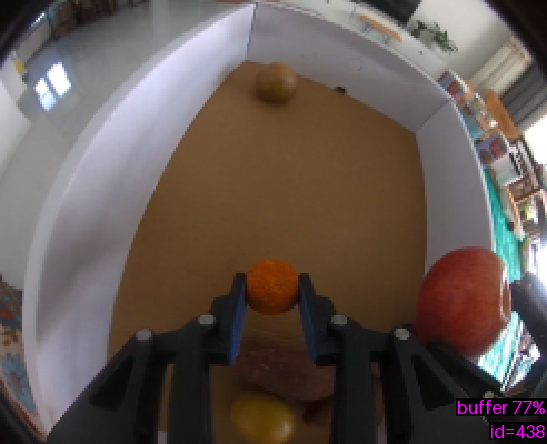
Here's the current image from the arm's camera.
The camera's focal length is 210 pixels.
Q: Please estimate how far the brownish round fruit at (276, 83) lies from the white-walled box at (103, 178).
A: About 17 centimetres.
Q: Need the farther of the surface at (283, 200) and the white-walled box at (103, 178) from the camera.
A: The surface at (283, 200).
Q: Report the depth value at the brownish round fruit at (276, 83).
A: About 17 centimetres.
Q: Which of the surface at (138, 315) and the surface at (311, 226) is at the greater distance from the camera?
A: The surface at (311, 226).
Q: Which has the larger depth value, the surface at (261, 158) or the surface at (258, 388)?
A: The surface at (261, 158).
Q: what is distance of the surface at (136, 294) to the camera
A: About 12 centimetres.
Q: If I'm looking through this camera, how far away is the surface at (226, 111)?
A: About 18 centimetres.
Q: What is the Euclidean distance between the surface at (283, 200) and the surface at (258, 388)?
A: About 15 centimetres.
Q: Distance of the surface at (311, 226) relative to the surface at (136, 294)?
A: About 14 centimetres.
